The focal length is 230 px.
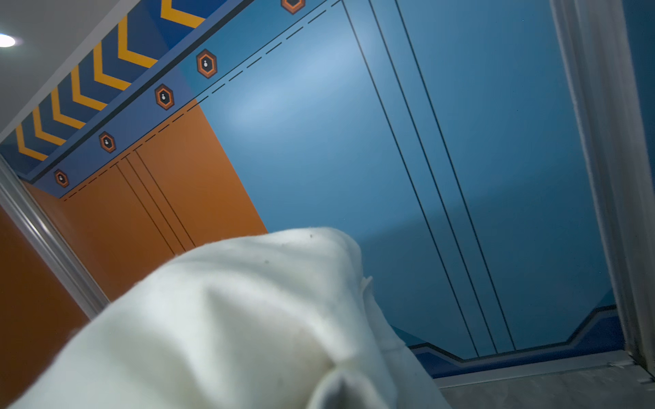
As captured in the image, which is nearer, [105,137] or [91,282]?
[105,137]

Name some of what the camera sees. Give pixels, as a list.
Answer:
- fabric [230,319]

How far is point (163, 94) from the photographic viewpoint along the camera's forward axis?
0.48 metres

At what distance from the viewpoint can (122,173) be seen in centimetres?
55.6

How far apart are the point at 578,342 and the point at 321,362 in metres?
0.68

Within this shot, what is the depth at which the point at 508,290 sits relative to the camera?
1.495 ft

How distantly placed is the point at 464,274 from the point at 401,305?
0.474 feet

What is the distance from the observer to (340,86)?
1.335 feet

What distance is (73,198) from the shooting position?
2.002 feet

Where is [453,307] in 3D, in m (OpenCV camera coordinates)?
(0.285, 0.219, 0.490)

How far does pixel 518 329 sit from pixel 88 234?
1.08 m

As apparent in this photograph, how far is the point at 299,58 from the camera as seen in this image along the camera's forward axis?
407 millimetres

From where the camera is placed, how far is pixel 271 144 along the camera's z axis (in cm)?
46.2

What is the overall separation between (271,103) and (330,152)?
142 millimetres

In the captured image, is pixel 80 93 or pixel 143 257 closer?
pixel 80 93

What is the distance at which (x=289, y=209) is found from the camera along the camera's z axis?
0.50 meters

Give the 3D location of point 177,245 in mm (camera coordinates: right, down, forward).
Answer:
(-364, 114, 587)

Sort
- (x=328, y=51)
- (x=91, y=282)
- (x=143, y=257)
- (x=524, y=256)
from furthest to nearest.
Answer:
(x=91, y=282), (x=143, y=257), (x=524, y=256), (x=328, y=51)
